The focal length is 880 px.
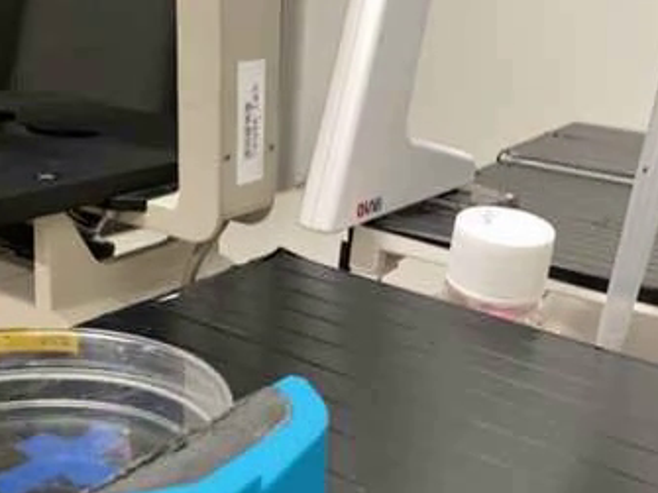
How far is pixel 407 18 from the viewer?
16.63 inches

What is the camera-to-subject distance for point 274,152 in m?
0.42

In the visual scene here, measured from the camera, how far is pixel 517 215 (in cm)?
36.4

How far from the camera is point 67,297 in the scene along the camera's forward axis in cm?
41.8

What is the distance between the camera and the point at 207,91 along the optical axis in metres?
0.38

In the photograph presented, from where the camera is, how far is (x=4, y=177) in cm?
39.5

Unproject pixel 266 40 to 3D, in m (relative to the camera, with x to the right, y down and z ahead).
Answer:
(-0.027, -0.090, 0.399)

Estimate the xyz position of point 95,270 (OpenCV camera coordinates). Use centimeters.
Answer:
(-11.0, 1.2, 42.7)

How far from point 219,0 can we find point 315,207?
0.326ft

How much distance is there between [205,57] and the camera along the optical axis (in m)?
0.38

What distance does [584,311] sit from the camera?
0.40 meters

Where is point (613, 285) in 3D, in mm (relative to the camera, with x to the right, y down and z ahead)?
(114, 16, 348)

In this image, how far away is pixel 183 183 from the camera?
399 millimetres
